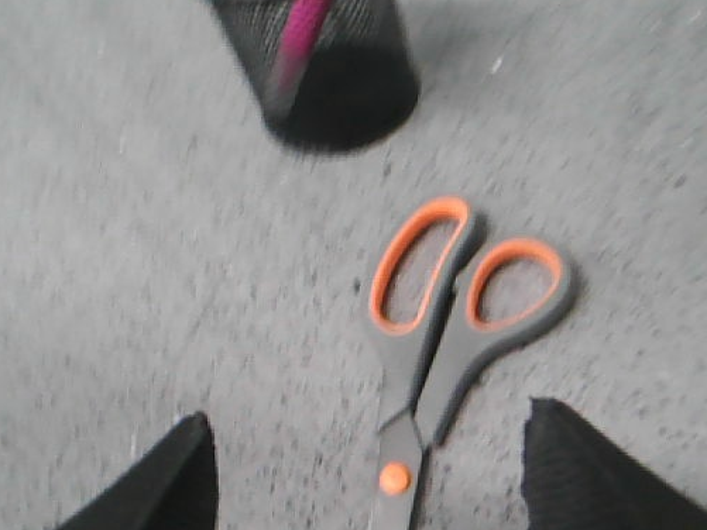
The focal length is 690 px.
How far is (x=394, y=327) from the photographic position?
26.4 centimetres

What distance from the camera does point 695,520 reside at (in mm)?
76

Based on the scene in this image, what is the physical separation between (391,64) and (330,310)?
12.0 centimetres

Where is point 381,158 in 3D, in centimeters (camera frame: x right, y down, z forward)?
(1.3, -5.0, 32.5)

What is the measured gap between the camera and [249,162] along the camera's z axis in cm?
34.4

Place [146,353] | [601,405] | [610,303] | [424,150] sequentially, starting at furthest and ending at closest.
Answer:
[424,150] → [146,353] → [610,303] → [601,405]

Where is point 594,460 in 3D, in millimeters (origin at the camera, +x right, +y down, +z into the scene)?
(32, 26, 90)

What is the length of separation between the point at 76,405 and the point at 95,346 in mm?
27

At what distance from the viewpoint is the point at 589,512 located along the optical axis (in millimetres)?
86

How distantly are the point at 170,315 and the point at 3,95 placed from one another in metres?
0.216

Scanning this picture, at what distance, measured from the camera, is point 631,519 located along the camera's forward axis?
0.250 ft

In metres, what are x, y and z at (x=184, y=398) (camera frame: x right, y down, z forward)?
(-0.067, 0.053, 0.277)

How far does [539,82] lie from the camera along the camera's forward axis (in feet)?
1.077

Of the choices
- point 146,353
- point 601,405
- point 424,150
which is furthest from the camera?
point 424,150

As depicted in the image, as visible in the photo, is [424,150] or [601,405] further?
[424,150]

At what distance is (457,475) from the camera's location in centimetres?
23.4

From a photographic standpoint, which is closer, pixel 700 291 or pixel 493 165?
pixel 700 291

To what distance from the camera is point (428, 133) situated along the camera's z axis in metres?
0.327

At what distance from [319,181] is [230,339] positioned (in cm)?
8.7

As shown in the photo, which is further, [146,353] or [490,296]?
[146,353]

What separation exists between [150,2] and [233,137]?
0.496 feet

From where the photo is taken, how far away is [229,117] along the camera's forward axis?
1.205 feet

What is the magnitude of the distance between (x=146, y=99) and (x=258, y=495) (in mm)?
241
